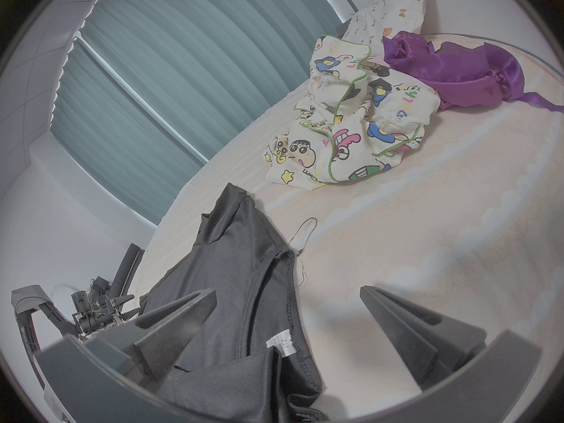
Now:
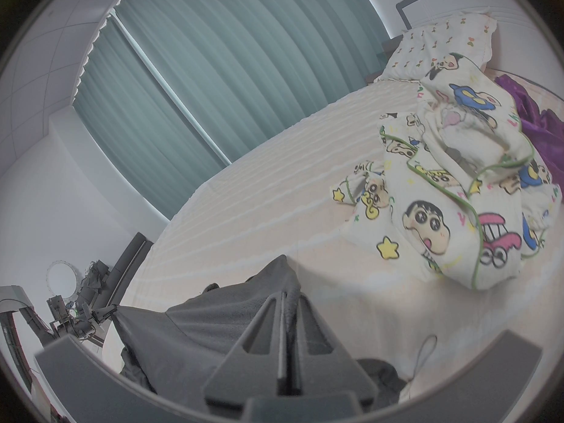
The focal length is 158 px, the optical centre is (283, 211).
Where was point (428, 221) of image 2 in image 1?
[297, 149]
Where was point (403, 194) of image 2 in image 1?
[291, 140]
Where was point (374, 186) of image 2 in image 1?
[280, 143]
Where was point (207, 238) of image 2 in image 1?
[190, 218]
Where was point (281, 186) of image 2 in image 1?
[241, 165]
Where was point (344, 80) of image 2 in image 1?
[304, 69]
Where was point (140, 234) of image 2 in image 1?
[134, 245]
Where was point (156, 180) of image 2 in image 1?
[141, 189]
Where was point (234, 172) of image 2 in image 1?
[210, 167]
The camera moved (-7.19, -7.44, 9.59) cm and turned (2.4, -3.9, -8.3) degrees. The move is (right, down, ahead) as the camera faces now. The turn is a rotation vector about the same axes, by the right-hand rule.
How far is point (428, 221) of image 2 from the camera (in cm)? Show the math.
Same point in image 1: (297, 149)
Lens distortion: too large to triangulate
Depth ≈ 9.8 cm
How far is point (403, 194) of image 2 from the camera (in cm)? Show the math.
Same point in image 1: (291, 140)
Lens distortion: too large to triangulate
Depth ≈ 12.6 cm
